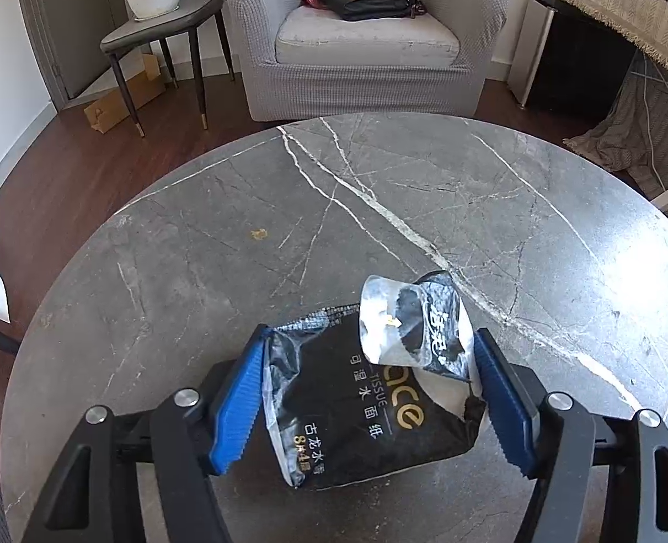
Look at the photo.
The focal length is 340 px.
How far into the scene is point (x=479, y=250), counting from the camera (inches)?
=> Point (x=479, y=250) appears at a camera distance of 6.0in.
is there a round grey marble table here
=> yes
